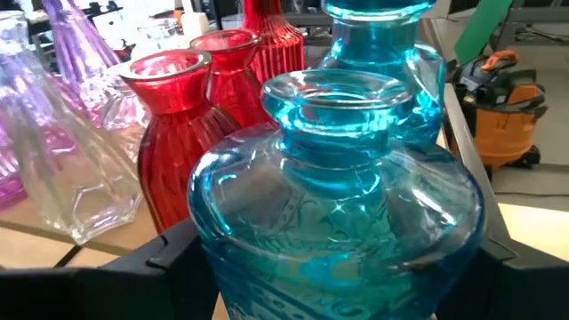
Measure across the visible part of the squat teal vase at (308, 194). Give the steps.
Physical span ~ 7.4 cm
Edge pixels: (188, 194), (480, 194)
Span in pixels = 480 - 188 = 292 px
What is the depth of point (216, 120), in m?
0.130
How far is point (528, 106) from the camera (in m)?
1.371
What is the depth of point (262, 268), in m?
0.061
